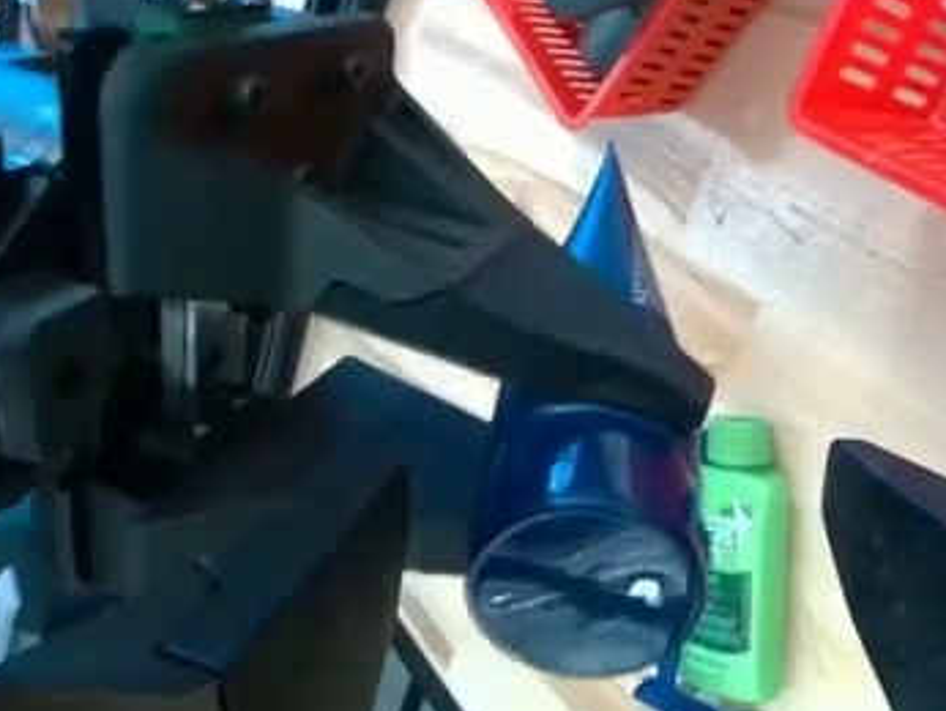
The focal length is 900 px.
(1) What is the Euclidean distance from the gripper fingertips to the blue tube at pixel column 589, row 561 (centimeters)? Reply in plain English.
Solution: The distance separating the blue tube at pixel column 589, row 561 from the fingertips is 1.0 centimeters.
